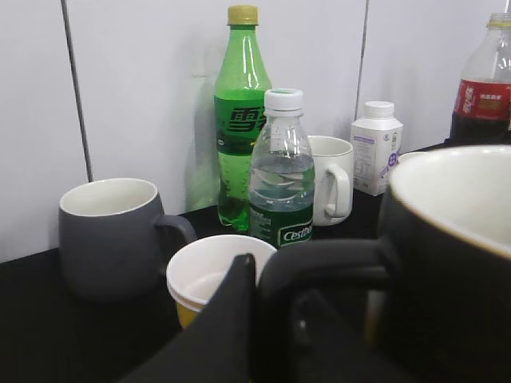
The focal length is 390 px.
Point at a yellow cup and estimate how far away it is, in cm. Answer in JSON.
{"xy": [197, 269], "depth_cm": 25.3}
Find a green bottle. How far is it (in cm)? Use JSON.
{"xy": [243, 81], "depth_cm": 38.7}
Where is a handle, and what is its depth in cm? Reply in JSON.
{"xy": [339, 209], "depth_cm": 41.3}
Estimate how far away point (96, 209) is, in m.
0.353
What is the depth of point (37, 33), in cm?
34.4
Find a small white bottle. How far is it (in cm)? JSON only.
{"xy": [377, 132], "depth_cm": 51.7}
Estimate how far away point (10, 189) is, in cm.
36.6
